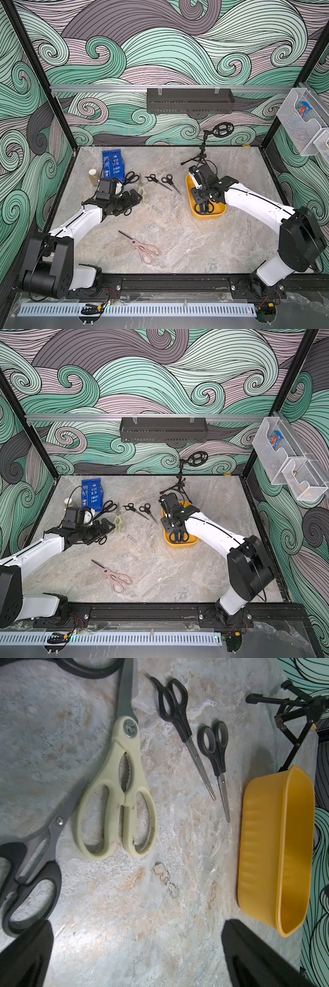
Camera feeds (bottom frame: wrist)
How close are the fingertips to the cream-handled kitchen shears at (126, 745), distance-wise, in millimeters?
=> The gap is 136 millimeters.
